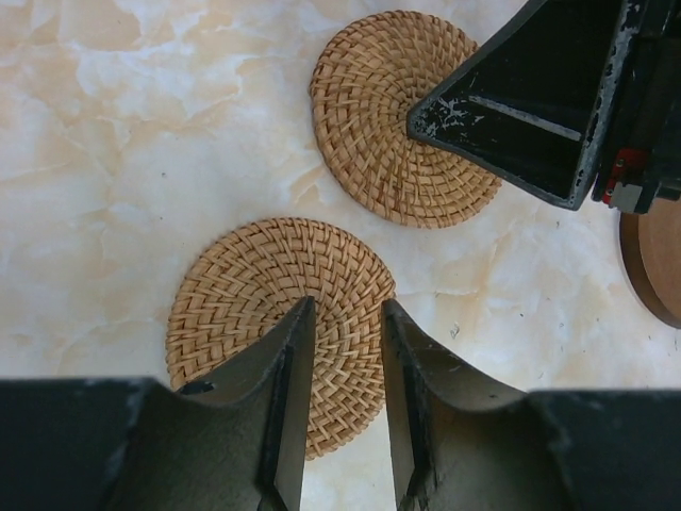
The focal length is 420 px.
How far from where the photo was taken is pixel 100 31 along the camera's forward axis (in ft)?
0.53

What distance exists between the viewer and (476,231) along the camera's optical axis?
20.6cm

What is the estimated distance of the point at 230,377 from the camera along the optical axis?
8.0 centimetres

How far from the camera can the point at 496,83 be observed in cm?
14.2

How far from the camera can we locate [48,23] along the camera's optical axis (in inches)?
6.14

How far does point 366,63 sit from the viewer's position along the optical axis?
0.629 ft

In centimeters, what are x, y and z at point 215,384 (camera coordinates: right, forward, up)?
(-2.4, 7.5, -2.3)

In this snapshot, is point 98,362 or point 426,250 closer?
point 98,362

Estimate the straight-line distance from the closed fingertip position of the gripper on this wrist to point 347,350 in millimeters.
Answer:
34

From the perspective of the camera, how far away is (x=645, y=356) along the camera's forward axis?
23.4 cm

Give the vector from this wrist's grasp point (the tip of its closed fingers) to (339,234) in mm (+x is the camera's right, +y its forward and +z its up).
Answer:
(-4, 31, 28)

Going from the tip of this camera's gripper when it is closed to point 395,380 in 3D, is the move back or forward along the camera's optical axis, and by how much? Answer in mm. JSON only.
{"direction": "back", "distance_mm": 55}

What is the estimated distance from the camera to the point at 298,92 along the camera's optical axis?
0.18m

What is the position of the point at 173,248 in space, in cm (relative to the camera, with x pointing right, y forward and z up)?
(-6.7, 16.2, 0.3)

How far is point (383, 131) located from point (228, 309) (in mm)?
105

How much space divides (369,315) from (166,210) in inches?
3.68

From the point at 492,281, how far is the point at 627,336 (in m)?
0.10

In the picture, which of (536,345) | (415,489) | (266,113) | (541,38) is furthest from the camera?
(536,345)

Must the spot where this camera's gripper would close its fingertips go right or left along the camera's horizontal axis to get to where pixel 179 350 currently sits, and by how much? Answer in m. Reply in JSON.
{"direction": "left", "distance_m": 0.064}

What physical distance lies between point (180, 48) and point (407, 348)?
6.06 inches

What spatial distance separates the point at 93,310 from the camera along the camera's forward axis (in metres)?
0.15

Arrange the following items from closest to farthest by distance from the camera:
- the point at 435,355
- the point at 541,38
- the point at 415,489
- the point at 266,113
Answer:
the point at 415,489, the point at 435,355, the point at 541,38, the point at 266,113

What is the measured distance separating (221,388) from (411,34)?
191mm

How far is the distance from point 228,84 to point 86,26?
56 mm

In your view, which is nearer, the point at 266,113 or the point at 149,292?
the point at 149,292

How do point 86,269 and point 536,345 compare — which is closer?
point 86,269

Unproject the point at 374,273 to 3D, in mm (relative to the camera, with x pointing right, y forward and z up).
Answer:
(12, 183, -7)
